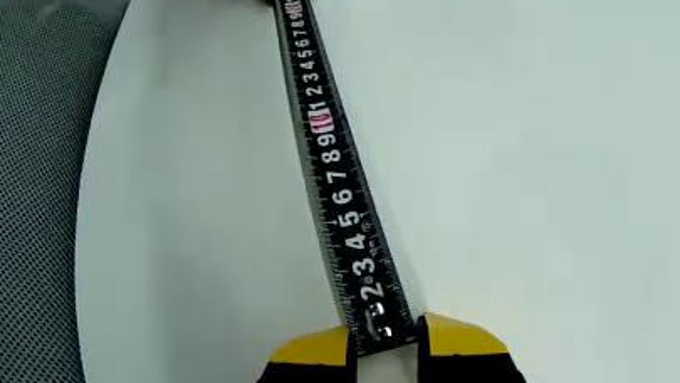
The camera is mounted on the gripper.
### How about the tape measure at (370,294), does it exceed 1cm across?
Yes

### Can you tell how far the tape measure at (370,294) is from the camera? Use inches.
About 4.8in

